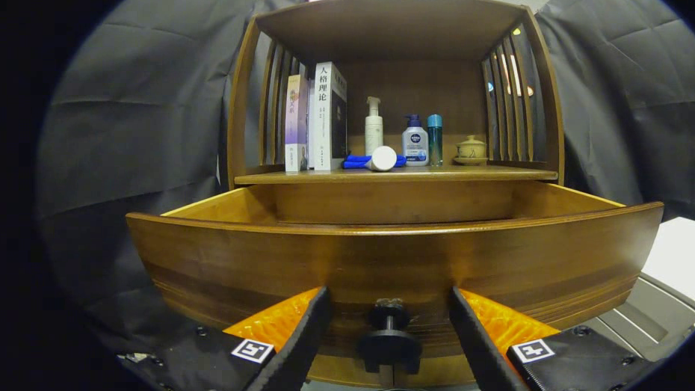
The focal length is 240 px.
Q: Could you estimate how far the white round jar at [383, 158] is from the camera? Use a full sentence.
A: The depth of the white round jar at [383, 158] is 34.8cm.
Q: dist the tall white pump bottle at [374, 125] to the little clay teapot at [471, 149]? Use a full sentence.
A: The real-world distance between the tall white pump bottle at [374, 125] and the little clay teapot at [471, 149] is approximately 24.7cm.
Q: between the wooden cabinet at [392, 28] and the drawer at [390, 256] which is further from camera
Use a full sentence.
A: For the wooden cabinet at [392, 28] versus the drawer at [390, 256], the deeper object is the wooden cabinet.
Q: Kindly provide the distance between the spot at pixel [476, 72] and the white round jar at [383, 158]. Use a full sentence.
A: The distance separating the spot at pixel [476, 72] and the white round jar at [383, 158] is roughly 55.0cm.
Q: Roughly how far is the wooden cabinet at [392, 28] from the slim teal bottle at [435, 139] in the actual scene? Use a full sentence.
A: In the real scene, the wooden cabinet at [392, 28] and the slim teal bottle at [435, 139] are separated by 33.7cm, point to point.
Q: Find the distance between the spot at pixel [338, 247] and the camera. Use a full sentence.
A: In this image, the depth of the spot at pixel [338, 247] is roughly 14.4cm.
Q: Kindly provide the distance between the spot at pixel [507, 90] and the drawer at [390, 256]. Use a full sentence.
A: The straight-line distance between the spot at pixel [507, 90] and the drawer at [390, 256] is 55.7cm.
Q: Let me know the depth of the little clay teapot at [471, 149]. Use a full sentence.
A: Along the camera's viewing axis, the little clay teapot at [471, 149] is 52.6cm out.
